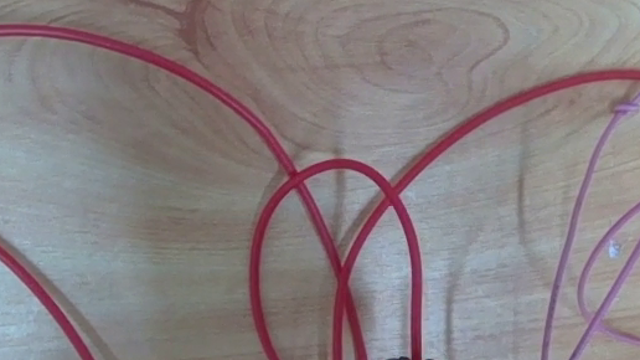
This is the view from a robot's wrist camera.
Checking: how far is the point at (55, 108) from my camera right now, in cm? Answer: About 15 centimetres
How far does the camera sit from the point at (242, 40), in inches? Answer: About 6 inches
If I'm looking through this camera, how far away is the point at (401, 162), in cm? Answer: About 16 centimetres
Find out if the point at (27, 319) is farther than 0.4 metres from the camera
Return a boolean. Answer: False
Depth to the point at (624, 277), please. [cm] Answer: About 18 centimetres
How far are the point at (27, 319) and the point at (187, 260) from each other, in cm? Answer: About 3 centimetres
